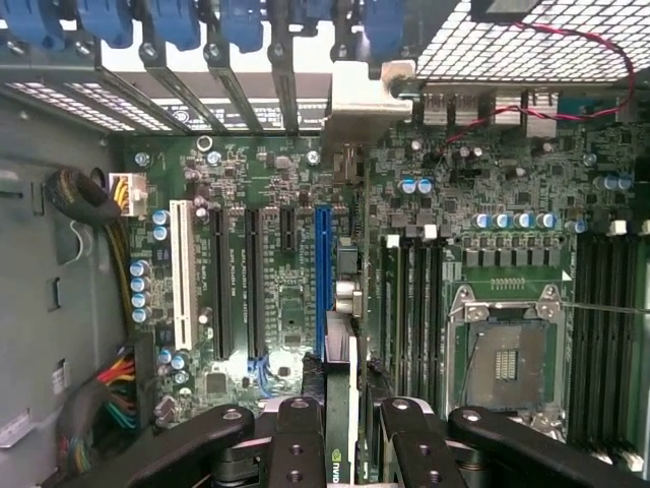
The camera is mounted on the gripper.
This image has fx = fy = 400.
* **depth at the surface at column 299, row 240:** 24 cm
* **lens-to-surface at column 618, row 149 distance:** 25 cm
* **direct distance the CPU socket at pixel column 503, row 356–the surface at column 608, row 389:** 7 cm
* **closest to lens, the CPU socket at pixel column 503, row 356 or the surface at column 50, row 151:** the surface at column 50, row 151
